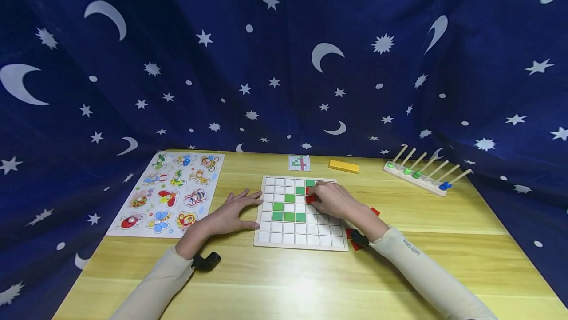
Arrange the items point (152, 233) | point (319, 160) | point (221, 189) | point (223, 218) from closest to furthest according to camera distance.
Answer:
1. point (223, 218)
2. point (152, 233)
3. point (221, 189)
4. point (319, 160)

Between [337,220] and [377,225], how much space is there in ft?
0.41

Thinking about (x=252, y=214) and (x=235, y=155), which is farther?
(x=235, y=155)

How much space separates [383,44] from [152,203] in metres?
0.65

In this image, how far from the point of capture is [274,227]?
20.08 inches

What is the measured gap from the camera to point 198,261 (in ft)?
1.40

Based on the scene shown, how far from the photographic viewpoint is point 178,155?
664 millimetres

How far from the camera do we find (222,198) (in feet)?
1.83

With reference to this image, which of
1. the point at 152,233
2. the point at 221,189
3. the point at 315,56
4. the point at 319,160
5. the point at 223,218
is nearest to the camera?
the point at 315,56

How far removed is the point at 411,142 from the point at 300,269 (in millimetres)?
490

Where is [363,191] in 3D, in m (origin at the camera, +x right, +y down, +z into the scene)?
(0.249, 0.103, 0.606)

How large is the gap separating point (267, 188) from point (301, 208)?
114mm

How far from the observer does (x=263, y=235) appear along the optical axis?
49.5cm

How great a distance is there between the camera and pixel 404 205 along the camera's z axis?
0.57 metres

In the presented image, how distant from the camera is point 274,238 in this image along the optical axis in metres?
0.49

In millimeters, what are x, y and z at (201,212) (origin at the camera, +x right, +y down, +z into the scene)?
(-203, 150, 532)

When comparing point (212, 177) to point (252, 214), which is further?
point (212, 177)

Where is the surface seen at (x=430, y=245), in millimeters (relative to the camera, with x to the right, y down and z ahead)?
(350, 219, 473)

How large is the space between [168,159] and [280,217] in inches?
16.25

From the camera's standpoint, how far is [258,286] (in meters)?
0.42

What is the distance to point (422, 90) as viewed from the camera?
0.47 m

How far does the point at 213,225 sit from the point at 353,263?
32.4cm
